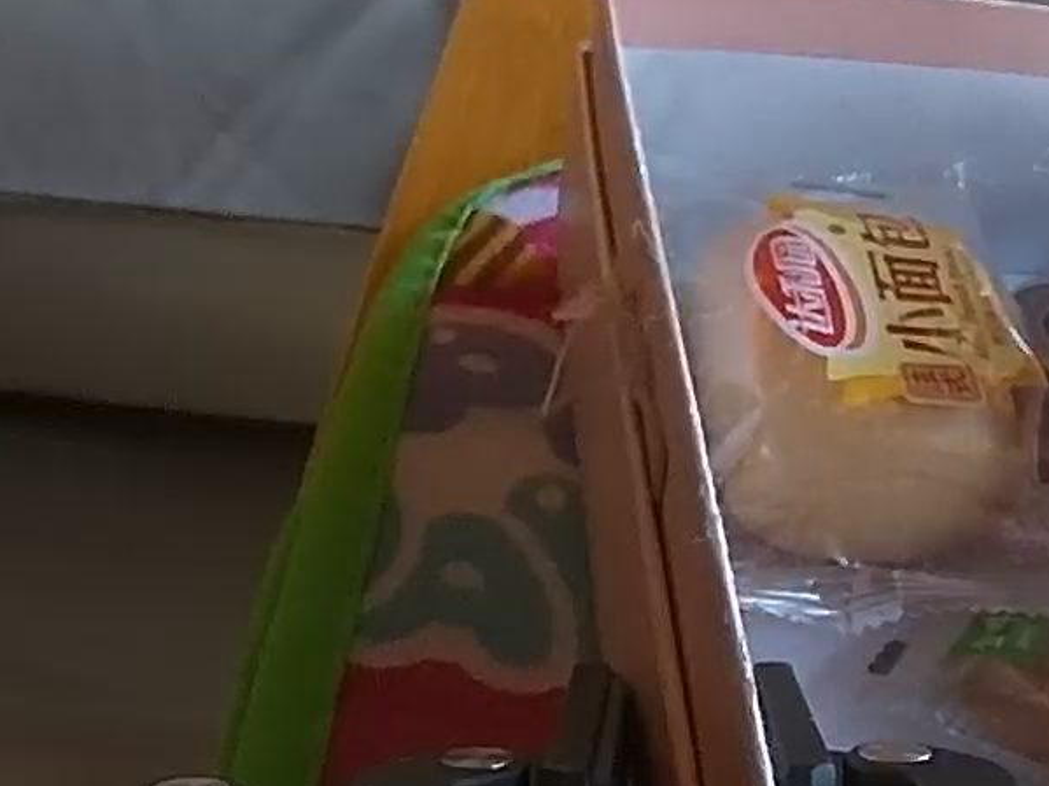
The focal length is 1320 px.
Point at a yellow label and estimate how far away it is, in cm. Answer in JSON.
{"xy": [888, 296], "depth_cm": 20.5}
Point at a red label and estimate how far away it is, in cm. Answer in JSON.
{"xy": [801, 280], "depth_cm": 20.5}
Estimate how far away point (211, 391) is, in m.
0.816
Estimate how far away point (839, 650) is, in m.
0.185
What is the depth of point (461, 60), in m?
0.361
